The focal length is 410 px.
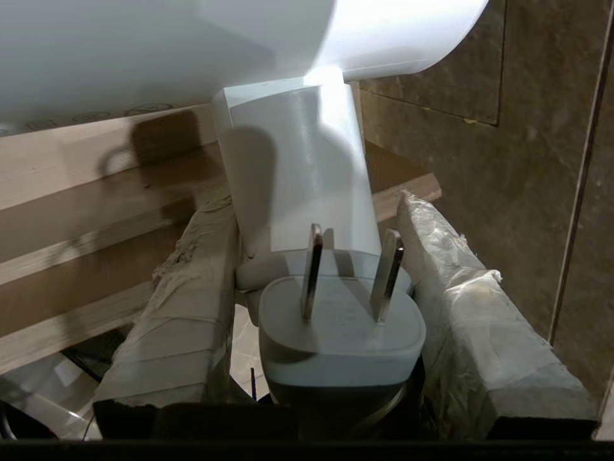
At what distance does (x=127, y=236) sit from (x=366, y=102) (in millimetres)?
385

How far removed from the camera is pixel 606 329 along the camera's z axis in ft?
1.175

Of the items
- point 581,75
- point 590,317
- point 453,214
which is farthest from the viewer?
point 453,214

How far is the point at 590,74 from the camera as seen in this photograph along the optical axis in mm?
299

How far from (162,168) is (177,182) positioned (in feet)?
0.171

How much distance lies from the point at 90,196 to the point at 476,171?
0.391 m

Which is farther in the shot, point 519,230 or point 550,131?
point 519,230

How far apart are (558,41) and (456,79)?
110 millimetres

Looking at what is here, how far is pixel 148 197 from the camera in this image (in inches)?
14.61

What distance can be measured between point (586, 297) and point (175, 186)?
0.380 metres

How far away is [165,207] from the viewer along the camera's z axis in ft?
1.155

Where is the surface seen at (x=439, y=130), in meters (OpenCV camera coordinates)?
(0.146, -0.111, 0.467)

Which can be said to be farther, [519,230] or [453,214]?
[453,214]

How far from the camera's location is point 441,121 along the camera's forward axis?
1.499 ft

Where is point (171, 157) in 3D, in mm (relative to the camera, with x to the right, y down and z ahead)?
(-152, -81, 452)

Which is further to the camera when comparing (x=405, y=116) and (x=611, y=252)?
(x=405, y=116)

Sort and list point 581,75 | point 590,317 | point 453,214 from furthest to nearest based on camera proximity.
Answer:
point 453,214
point 590,317
point 581,75

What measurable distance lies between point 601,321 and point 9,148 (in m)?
0.577

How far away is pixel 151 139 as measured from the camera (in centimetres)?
44.2

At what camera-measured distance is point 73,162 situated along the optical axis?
41.9 cm

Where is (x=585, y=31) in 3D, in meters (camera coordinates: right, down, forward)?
(0.191, -0.137, 0.292)

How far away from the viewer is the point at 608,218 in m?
0.324

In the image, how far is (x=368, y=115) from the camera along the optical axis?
0.590 m
